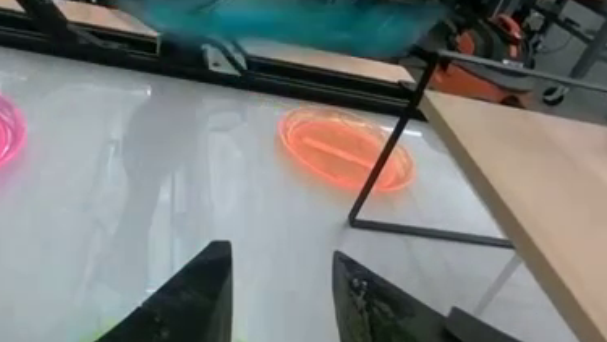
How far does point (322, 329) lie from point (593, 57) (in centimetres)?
349.0

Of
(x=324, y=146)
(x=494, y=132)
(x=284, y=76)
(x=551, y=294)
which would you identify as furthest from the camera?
(x=284, y=76)

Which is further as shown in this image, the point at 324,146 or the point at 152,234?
the point at 324,146

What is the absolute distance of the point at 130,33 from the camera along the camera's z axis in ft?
2.058

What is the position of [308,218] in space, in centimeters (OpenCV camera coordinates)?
(0.2, 4.3, 48.8)

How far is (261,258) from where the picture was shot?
0.426m

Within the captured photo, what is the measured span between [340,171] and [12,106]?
336 mm

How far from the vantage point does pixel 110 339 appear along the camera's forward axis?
0.063m

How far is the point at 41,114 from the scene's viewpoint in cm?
47.5

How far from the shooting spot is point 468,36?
96.62 inches

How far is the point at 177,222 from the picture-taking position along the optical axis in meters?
0.424

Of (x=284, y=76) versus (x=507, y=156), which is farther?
(x=284, y=76)

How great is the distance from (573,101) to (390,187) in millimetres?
3417

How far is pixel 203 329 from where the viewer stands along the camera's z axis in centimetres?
6.7

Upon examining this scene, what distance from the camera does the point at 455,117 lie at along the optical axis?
15.72 inches

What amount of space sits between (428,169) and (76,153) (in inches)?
15.46

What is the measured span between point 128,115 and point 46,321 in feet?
0.853

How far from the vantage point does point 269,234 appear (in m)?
0.453

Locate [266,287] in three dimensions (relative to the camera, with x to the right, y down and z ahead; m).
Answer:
(-0.030, 0.089, 0.403)

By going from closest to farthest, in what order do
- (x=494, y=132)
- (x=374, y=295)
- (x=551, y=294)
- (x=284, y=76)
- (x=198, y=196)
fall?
(x=374, y=295), (x=551, y=294), (x=494, y=132), (x=198, y=196), (x=284, y=76)

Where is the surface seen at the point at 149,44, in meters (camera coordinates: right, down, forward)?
(-0.190, -0.156, 0.624)

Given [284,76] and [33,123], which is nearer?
[33,123]

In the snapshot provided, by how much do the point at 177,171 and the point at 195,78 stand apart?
18.7 centimetres
